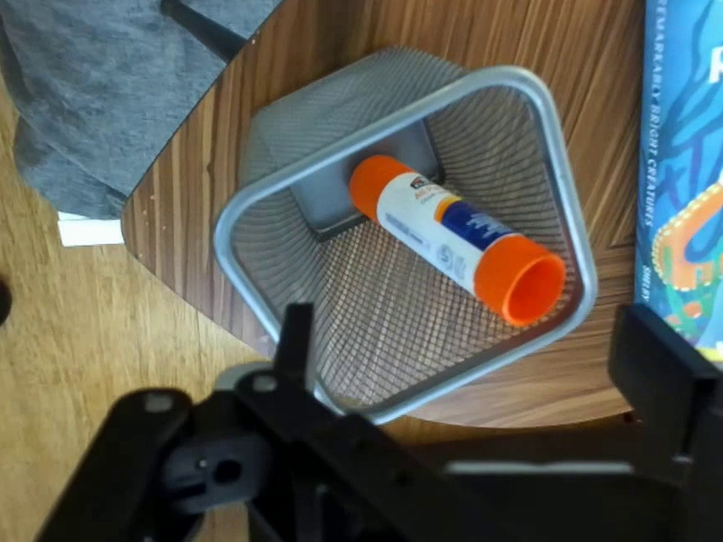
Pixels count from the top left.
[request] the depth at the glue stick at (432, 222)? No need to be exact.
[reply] About 0.23 m from the camera.
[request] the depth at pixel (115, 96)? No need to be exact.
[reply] About 0.74 m from the camera.
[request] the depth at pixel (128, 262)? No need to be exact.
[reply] About 1.39 m from the camera.
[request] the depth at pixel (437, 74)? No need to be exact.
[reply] About 0.19 m from the camera.
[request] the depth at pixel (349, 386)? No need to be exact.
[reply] About 0.35 m from the camera.
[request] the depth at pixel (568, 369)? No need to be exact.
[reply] About 0.39 m from the camera.
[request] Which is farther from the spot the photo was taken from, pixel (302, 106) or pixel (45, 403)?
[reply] Pixel (45, 403) is more distant.
